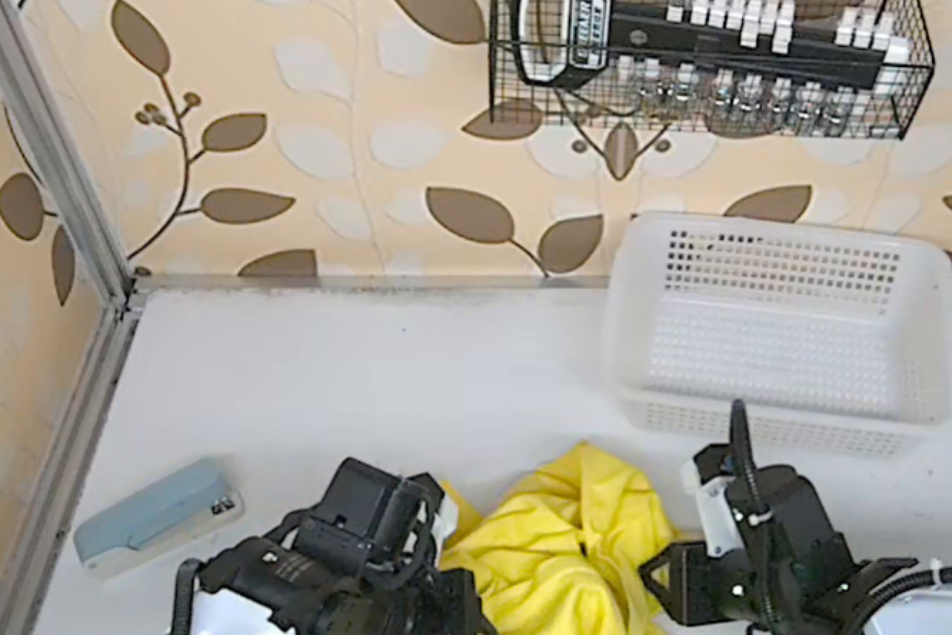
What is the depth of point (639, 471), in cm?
95.7
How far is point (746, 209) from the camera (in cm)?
118.2
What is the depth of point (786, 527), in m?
0.75
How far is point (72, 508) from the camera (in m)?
1.06
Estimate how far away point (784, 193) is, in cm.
116.8
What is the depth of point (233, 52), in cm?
103.5
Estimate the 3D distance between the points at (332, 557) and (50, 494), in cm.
59.6
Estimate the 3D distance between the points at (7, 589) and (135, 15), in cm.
57.4
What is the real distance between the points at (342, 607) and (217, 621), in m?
0.07
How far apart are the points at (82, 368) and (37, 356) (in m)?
0.14
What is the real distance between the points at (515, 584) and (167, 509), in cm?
36.3
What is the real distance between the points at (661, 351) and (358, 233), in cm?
37.5
